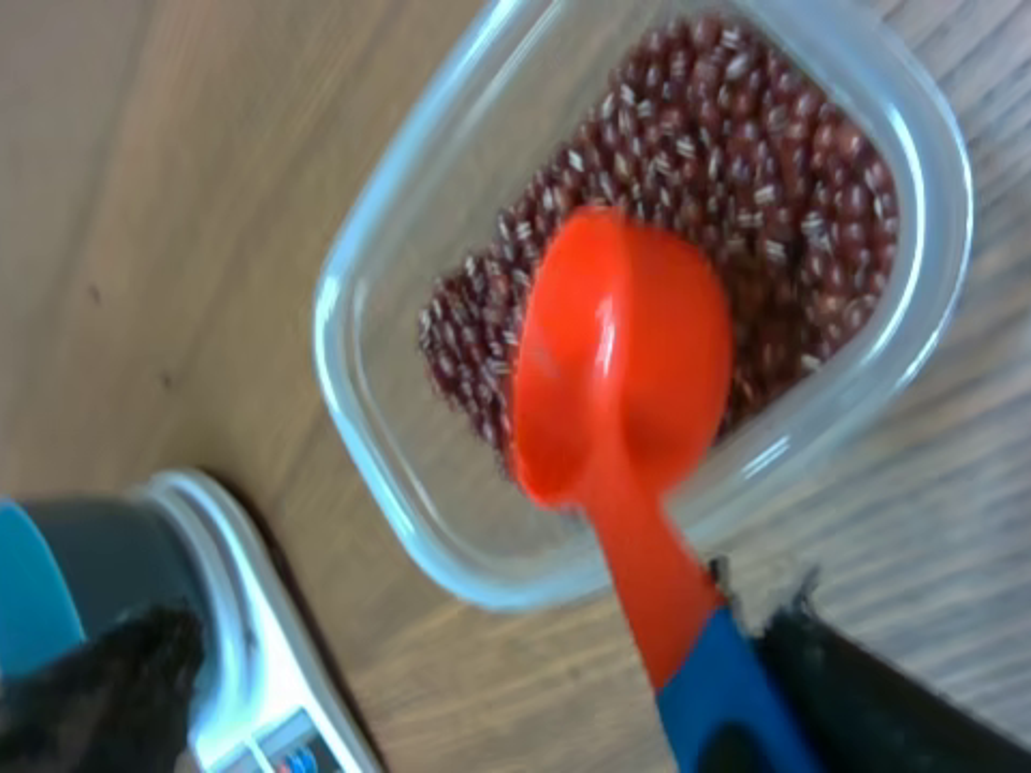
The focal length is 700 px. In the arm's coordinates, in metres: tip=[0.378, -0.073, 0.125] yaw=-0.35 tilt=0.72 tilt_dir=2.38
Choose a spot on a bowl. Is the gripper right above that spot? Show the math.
Bowl: at (495, 106)
Spot straight below the gripper: (785, 449)
Offset right in the image ≈ -0.057 m
Offset up in the image ≈ 0.090 m
Image right, in the arm's axes = (cos(yaw), sin(yaw)) = (cos(-0.35), sin(-0.35)) = (0.939, -0.343)
Image up, in the arm's axes = (-sin(yaw), cos(yaw)) = (0.343, 0.939)
Move = offset right × image right + offset up × image up = -0.057 × (0.939, -0.343) + 0.090 × (0.343, 0.939) = (-0.023, 0.104) m
New position = tip + move = (0.378, -0.073) + (-0.023, 0.104) = (0.355, 0.031) m
Distance to move = √((-0.023)² + 0.104²) = 0.107 m
Lined up (within 0.02 m)? 0.107 ≥ 0.02, so no
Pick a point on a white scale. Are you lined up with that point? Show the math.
White scale: at (273, 726)
Spot straight below the gripper: (785, 449)
Offset right in the image ≈ -0.233 m
Offset up in the image ≈ -0.183 m
Image right, in the arm's axes = (cos(yaw), sin(yaw)) = (cos(-0.35), sin(-0.35)) = (0.939, -0.343)
Image up, in the arm's axes = (-sin(yaw), cos(yaw)) = (0.343, 0.939)
Move = offset right × image right + offset up × image up = -0.233 × (0.939, -0.343) + (-0.183) × (0.343, 0.939) = (-0.282, -0.092) m
New position = tip + move = (0.378, -0.073) + (-0.282, -0.092) = (0.096, -0.165) m
Distance to move = √((-0.282)² + (-0.092)²) = 0.297 m
Lined up (within 0.02 m)? 0.297 ≥ 0.02, so no
